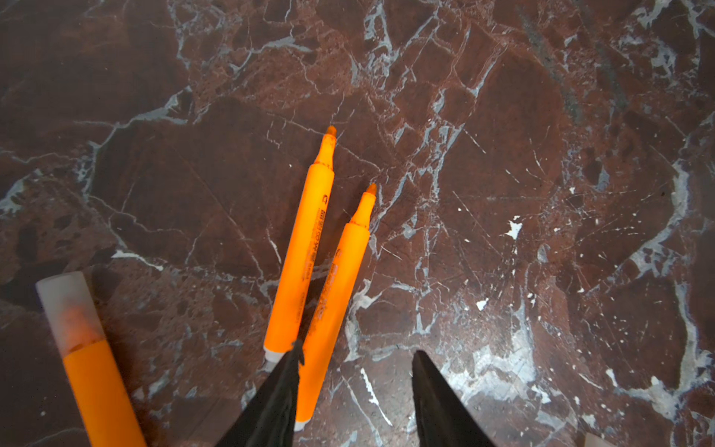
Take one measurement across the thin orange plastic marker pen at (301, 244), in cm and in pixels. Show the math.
True span ≈ 1.5 cm
Opposite edges: (289, 241), (317, 248)
Span in pixels = sqrt((317 - 289)^2 + (248 - 241)^2) = 29 px
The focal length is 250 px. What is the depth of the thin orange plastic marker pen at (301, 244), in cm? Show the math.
Depth = focal length * true span / span in pixels = 250 * 1.5 / 29 = 12.9 cm
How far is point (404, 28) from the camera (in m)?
0.175
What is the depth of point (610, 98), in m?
0.184
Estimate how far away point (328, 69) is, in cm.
16.4
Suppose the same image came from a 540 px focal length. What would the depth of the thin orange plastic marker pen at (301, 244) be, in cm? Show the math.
Depth = focal length * true span / span in pixels = 540 * 1.5 / 29 = 27.9 cm
